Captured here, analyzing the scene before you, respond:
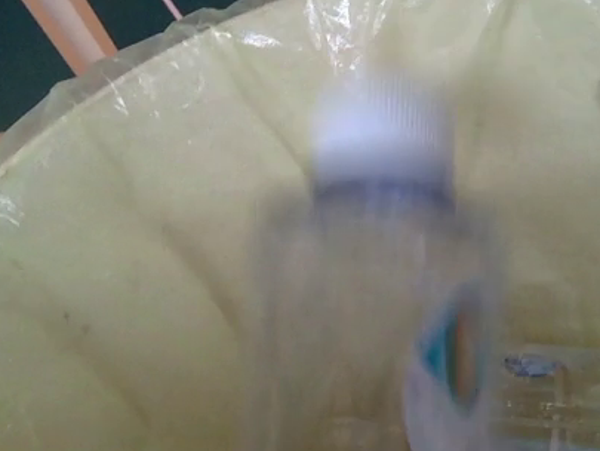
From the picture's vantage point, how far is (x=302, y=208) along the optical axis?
0.662 ft

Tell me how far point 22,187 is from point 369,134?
0.101 m

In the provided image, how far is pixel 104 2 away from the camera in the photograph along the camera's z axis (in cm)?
40.6

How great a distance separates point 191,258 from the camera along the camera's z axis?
0.627 ft

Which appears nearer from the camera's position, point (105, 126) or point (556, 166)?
point (105, 126)

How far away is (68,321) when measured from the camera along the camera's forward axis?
0.172 meters

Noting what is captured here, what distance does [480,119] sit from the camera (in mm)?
191

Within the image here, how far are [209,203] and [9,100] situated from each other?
370 millimetres

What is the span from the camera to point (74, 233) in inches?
6.50

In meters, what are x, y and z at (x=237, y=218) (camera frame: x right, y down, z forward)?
(-0.020, -0.002, 0.195)

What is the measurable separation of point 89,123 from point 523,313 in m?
0.178

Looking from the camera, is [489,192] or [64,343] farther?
[489,192]

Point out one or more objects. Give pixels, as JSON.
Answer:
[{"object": "clear bottle", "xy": [374, 361]}]

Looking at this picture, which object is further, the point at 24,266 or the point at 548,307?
the point at 548,307

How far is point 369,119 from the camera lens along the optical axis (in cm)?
18.8

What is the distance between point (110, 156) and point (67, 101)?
18 mm

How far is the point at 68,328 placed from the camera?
173 millimetres

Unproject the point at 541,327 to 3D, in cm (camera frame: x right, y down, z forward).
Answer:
(10.2, 4.3, 23.8)
